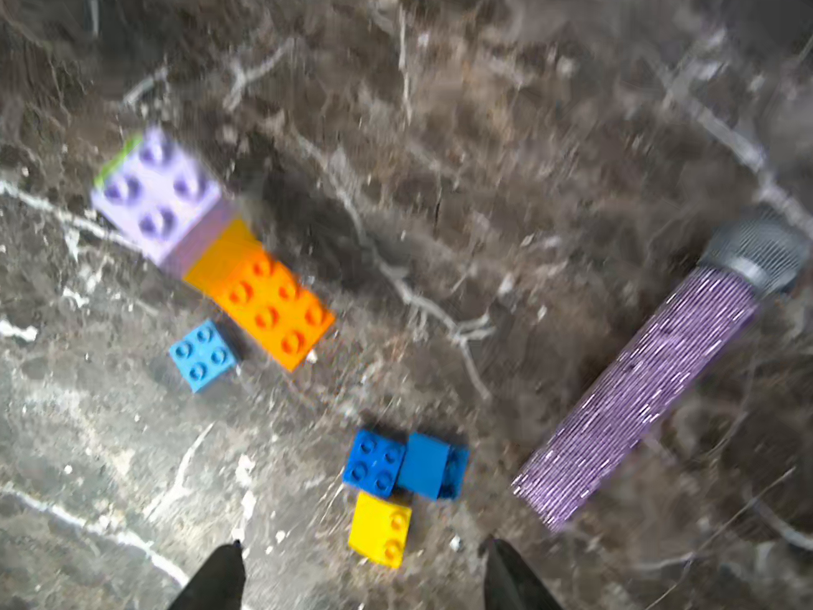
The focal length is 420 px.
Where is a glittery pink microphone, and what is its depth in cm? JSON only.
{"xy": [649, 381], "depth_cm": 25.3}
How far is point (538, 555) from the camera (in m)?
0.279
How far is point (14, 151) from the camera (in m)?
0.301
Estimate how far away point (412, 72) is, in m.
0.315
